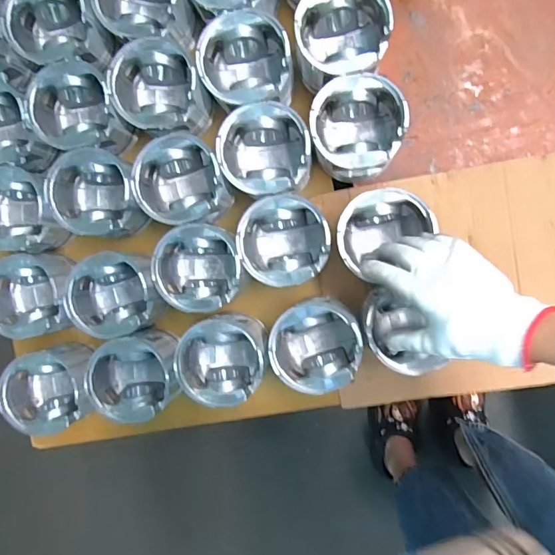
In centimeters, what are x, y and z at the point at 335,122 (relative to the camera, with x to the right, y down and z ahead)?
(7.5, -20.2, 57.8)

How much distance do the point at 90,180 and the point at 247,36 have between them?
272 mm

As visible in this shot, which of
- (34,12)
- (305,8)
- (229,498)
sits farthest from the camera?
(229,498)

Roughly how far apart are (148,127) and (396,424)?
791 millimetres

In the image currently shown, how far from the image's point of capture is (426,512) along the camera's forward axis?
698mm

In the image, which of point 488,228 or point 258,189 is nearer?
point 258,189

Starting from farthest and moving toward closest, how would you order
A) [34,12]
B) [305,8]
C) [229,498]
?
[229,498]
[34,12]
[305,8]

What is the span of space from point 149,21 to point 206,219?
258mm

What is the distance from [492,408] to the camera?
1.04 meters

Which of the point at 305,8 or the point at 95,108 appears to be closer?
the point at 305,8

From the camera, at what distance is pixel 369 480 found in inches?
43.69

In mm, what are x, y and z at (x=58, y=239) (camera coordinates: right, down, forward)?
(-313, -55, 636)

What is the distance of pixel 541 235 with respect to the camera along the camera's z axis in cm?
58.8

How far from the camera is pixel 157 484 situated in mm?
1444

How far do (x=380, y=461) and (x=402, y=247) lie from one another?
0.78 metres

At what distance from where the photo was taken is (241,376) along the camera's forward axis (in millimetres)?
586

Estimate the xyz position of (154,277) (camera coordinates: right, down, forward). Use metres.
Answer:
(-0.153, 0.000, 0.555)

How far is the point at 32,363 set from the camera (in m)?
0.60

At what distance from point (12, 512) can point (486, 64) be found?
1.60 metres

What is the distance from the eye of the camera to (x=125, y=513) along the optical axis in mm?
1463

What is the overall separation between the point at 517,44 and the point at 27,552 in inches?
70.70

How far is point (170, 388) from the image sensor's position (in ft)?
1.82

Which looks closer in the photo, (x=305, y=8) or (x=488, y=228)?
(x=305, y=8)
